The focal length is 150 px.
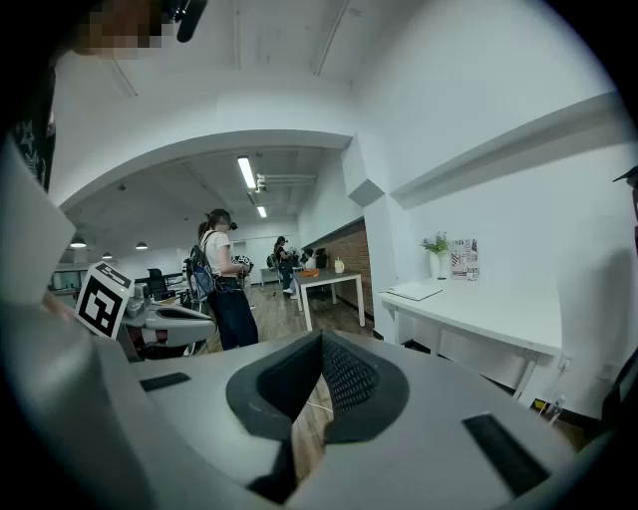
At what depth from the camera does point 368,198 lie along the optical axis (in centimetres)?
140.5

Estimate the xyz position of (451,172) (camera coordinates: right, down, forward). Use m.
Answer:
(0.886, -0.572, 0.751)

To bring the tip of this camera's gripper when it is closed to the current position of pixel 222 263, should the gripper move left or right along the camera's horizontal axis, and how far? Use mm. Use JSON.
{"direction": "left", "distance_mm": 791}

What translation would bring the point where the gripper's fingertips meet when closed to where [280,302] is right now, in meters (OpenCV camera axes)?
(-1.013, 1.106, 3.542)

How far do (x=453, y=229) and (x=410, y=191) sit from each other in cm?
50.9

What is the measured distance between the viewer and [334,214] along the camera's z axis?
8.523ft

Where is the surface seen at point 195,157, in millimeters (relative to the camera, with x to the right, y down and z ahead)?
(-2495, -1978, 2154)

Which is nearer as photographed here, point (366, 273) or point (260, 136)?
point (260, 136)

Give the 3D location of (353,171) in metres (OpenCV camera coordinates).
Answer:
(0.326, -0.853, 1.372)

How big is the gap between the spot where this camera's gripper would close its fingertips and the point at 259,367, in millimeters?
57

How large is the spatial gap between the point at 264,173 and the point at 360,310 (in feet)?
12.054

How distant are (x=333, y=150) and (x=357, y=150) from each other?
4.201 ft

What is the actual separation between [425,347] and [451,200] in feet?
4.117

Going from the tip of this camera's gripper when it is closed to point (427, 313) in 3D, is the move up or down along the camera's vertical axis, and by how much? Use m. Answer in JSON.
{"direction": "down", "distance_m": 0.171}

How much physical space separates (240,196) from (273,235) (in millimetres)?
1866

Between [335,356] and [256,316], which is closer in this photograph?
[335,356]

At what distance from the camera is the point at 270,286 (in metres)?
5.359

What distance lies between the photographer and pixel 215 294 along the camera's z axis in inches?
43.94

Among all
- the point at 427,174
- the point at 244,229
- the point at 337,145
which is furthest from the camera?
the point at 244,229

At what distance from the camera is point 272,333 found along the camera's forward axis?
209.3 cm

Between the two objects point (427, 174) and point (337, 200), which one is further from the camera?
point (337, 200)

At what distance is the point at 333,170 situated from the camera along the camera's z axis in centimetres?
236.9

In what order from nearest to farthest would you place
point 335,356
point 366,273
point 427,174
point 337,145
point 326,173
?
point 335,356 → point 427,174 → point 337,145 → point 366,273 → point 326,173

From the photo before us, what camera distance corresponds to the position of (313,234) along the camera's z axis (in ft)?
13.699

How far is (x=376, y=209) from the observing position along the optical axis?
4.478ft

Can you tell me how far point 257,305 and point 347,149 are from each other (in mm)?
3725

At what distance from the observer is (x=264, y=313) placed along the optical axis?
2953 millimetres
